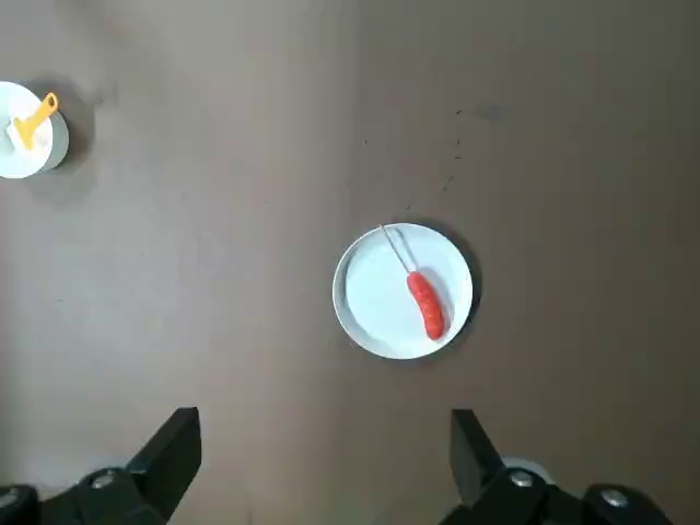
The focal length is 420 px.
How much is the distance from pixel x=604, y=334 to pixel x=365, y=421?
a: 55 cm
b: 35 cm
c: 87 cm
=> b
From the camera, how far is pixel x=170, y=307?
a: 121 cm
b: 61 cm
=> b
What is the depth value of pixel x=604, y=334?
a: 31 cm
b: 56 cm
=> b
